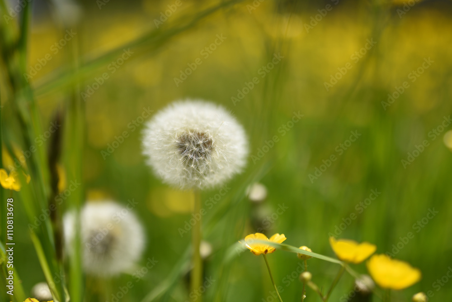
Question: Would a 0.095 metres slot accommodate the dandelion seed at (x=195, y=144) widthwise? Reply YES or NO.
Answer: YES

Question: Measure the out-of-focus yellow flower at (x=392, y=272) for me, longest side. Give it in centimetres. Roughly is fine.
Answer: Roughly 2 centimetres at its longest.

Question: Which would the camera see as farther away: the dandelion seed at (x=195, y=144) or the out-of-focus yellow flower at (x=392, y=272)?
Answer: The dandelion seed is farther.

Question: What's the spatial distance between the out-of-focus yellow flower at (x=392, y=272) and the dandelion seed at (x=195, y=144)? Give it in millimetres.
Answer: roughly 105 millimetres

